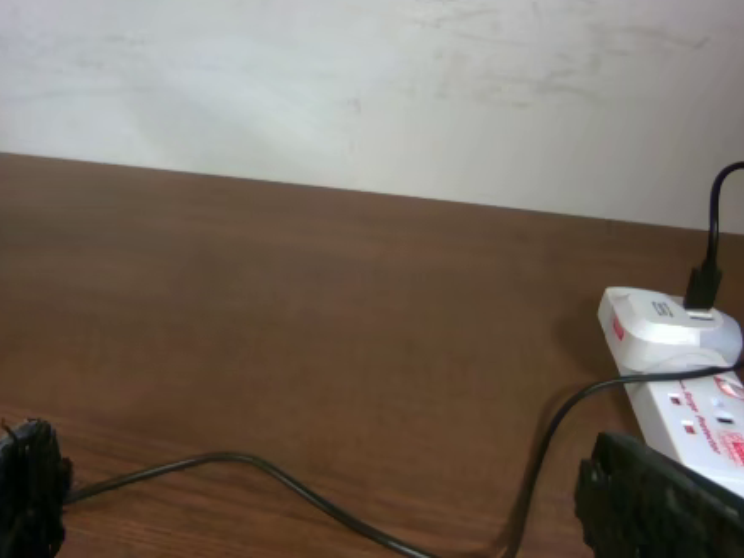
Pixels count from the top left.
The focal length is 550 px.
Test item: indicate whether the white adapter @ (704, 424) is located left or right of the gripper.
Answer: Right
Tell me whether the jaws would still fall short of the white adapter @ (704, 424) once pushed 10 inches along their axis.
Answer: No
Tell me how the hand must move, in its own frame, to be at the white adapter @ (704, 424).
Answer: Right by 8.1 inches, down by 5.5 inches, forward by 6.4 inches
